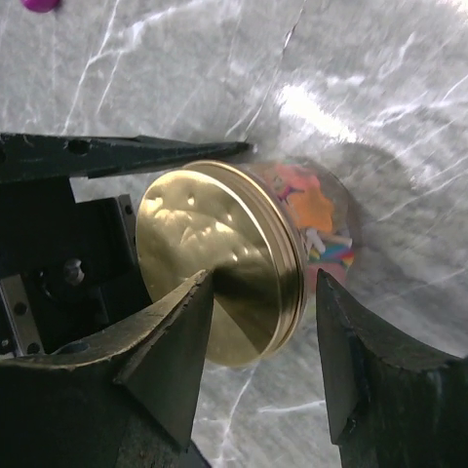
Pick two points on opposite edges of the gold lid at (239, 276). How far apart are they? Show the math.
Physical size ~ 8.1 cm
Edge pixels: (152, 184), (292, 332)
Size in the image = sqrt((292 - 152)**2 + (332 - 184)**2) = 204 px
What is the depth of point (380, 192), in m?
0.168
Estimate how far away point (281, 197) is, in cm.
13.7
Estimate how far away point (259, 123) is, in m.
0.200
